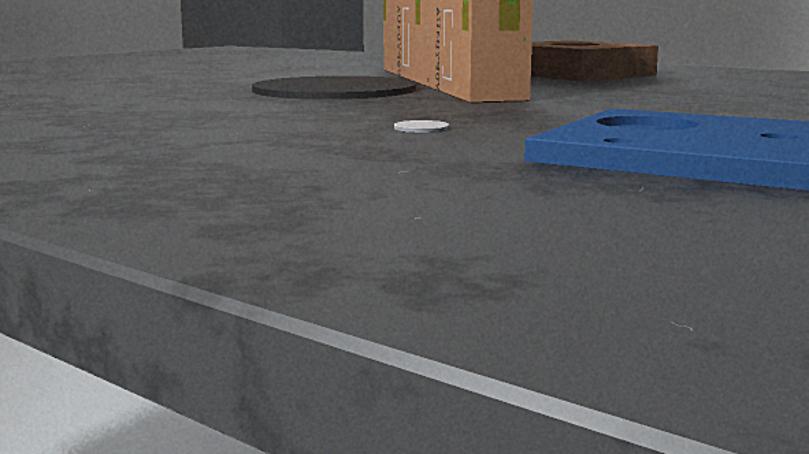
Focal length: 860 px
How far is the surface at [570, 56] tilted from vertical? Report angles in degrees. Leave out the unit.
0
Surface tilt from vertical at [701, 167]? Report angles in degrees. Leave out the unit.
0
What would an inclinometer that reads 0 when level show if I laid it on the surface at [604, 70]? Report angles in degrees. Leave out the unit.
90
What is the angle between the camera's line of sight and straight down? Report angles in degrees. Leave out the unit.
75
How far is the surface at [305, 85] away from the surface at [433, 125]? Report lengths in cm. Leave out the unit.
17
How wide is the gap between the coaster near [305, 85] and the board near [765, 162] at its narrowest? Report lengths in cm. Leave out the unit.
16
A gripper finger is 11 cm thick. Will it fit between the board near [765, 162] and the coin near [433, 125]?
No.
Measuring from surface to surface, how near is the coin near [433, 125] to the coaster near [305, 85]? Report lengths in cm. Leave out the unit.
11
